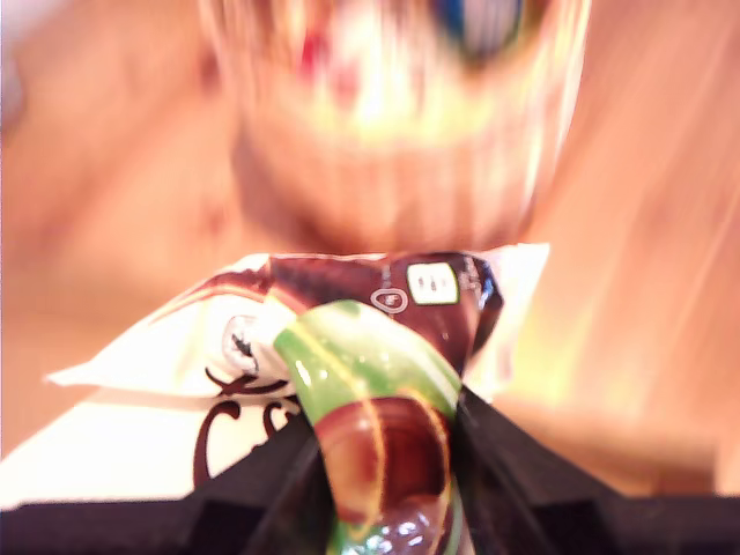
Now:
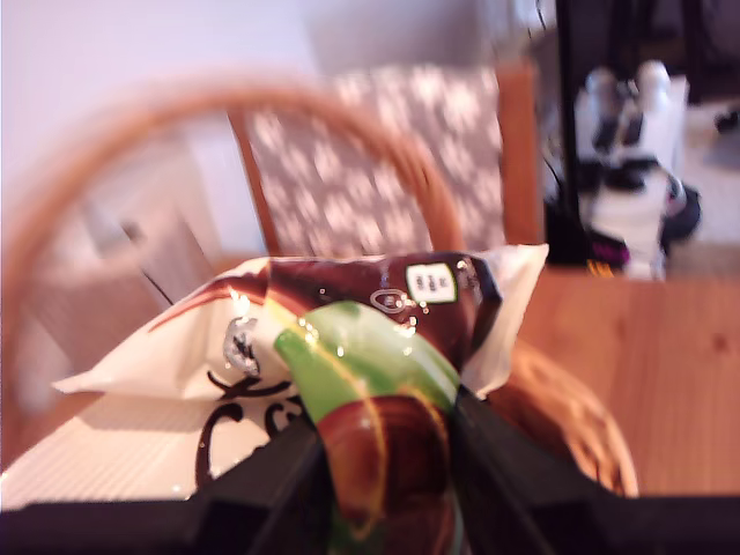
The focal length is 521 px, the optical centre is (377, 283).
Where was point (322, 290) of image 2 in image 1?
moved
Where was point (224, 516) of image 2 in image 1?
on the gripper
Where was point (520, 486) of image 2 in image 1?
on the gripper
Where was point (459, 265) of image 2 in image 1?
moved
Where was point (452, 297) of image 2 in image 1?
moved
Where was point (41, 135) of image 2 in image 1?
out of view
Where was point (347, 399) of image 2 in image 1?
moved
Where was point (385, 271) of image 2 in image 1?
moved
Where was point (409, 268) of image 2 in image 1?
moved
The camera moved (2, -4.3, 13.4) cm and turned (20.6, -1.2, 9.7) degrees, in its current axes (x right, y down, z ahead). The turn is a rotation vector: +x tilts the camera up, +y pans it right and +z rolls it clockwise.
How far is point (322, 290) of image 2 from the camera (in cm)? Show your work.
In image 1: it moved, so can't triangulate
Estimated depth ≈ 10.9 cm
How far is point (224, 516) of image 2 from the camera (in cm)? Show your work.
In image 1: it moves with the camera, so can't triangulate
Estimated depth ≈ 6.1 cm
